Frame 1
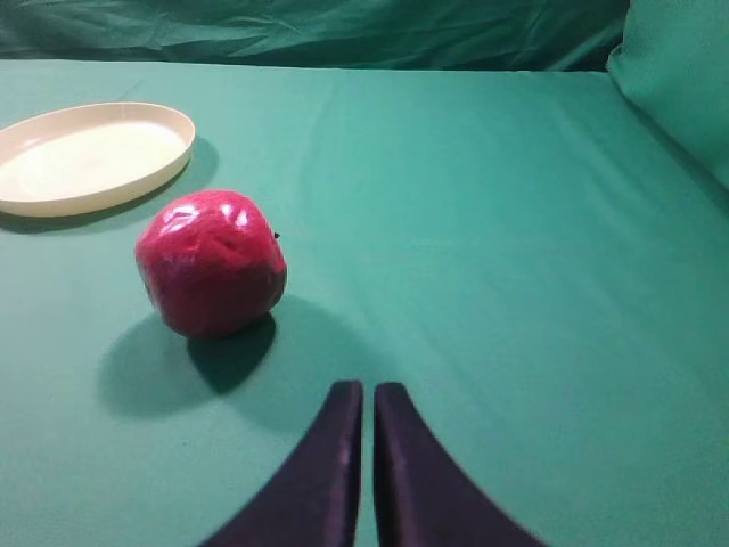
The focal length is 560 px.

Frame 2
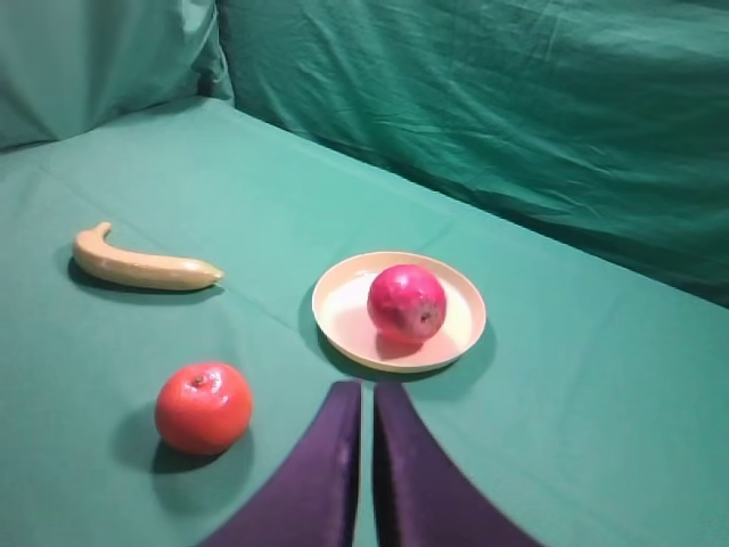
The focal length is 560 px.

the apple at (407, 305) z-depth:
52.7 cm
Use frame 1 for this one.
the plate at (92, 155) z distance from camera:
50.7 cm
